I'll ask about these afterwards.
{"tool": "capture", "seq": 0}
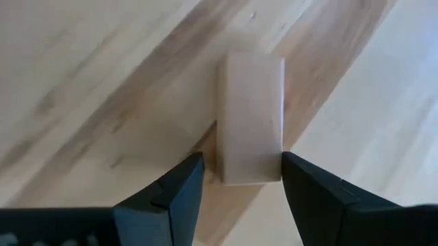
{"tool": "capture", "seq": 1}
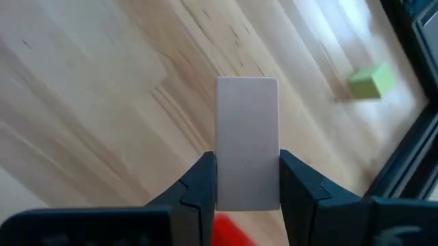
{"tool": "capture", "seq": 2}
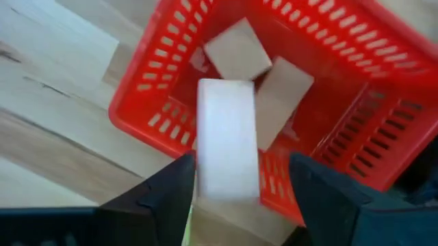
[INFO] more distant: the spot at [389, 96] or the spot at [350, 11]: The spot at [389, 96]
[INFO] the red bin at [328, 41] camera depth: 14.4 cm
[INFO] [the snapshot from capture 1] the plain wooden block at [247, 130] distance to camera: 10.1 cm
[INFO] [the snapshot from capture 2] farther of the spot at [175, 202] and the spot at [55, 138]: The spot at [55, 138]
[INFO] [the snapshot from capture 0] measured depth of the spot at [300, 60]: 12.6 cm
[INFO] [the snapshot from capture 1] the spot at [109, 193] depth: 16.9 cm
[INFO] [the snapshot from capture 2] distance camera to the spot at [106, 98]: 16.6 cm
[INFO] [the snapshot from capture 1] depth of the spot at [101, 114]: 16.7 cm
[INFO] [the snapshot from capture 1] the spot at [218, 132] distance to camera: 10.2 cm
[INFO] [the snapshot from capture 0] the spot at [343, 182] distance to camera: 7.2 cm
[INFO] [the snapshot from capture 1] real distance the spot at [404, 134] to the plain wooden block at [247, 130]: 32.1 cm
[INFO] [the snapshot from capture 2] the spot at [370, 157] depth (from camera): 13.6 cm
